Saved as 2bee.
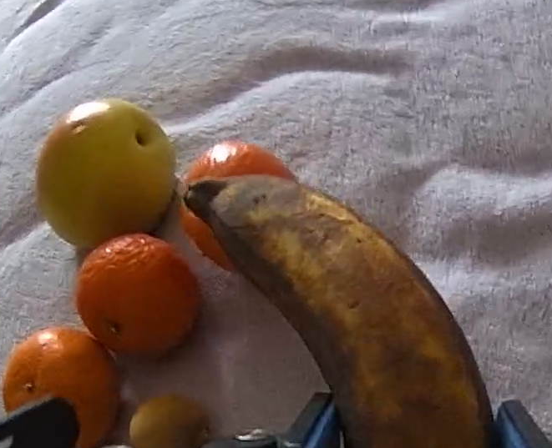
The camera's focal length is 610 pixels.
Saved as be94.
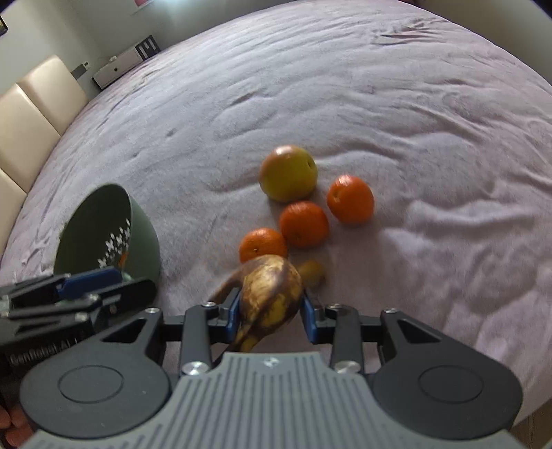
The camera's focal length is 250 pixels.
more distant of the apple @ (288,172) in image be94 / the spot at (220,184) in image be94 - the spot at (220,184) in image be94
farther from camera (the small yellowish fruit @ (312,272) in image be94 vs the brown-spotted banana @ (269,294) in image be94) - the small yellowish fruit
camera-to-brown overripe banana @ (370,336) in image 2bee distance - 13 centimeters
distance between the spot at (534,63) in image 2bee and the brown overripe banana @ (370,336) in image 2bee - 17 centimeters
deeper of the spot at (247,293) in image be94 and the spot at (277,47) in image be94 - the spot at (277,47) in image be94
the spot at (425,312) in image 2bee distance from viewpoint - 13 centimeters
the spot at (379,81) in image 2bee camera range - 27 centimeters
